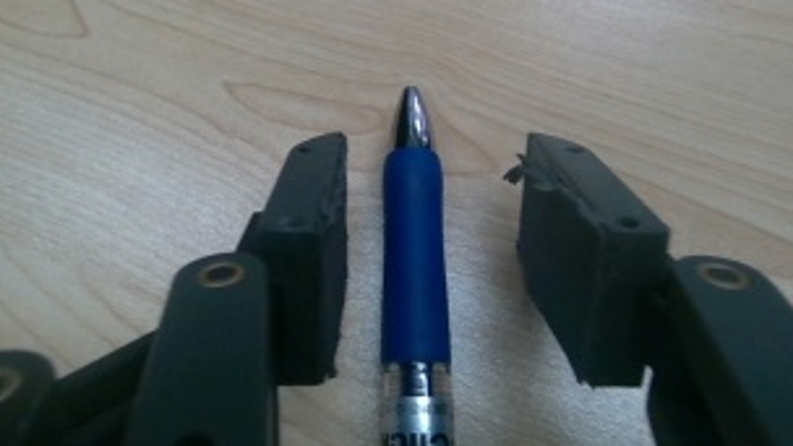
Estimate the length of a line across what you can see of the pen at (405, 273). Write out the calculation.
Physical size ≈ 1.1 cm
Opposite edges: (384, 273), (444, 273)
Size in the image = 444 - 384 = 60 px
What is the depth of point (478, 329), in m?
0.103
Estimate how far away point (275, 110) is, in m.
0.123
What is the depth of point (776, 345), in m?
0.055
